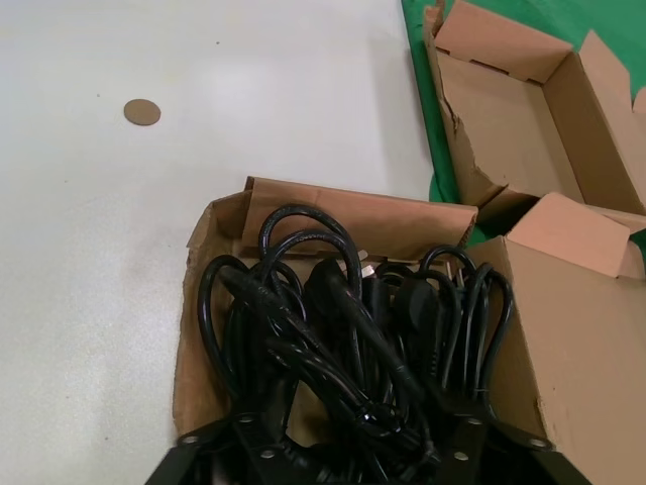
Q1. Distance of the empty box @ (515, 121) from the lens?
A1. About 45.4 cm

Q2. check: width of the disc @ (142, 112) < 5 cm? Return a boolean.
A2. True

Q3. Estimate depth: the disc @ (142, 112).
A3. About 30.2 cm

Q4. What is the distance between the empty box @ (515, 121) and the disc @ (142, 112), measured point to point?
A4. About 39.3 cm

